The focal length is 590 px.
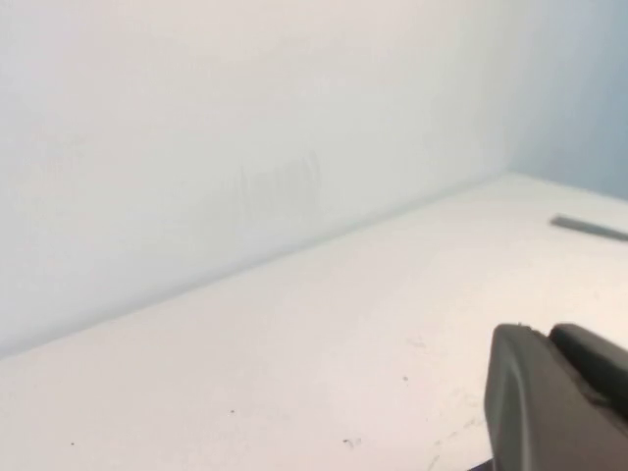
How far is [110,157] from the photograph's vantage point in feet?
2.15

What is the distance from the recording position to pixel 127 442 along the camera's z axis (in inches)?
21.78

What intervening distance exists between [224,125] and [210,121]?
17mm

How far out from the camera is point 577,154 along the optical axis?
3.371ft

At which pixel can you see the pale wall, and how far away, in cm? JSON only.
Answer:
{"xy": [245, 127], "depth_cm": 71.4}

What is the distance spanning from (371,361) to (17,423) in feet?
1.19

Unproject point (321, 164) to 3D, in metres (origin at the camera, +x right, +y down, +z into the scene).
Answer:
(0.015, -0.105, 0.786)

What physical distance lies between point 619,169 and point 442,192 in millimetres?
419

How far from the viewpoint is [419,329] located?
2.028 ft

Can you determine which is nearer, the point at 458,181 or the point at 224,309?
the point at 224,309

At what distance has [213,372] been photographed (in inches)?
24.31

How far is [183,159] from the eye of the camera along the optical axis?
2.275ft

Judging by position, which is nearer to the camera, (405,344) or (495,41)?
(405,344)

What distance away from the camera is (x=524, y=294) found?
0.64m

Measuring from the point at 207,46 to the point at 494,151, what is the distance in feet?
1.60

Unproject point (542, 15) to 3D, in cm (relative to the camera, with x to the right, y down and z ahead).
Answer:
(33.8, -33.3, 87.1)

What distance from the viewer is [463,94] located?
85.6 cm

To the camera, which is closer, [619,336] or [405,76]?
[619,336]
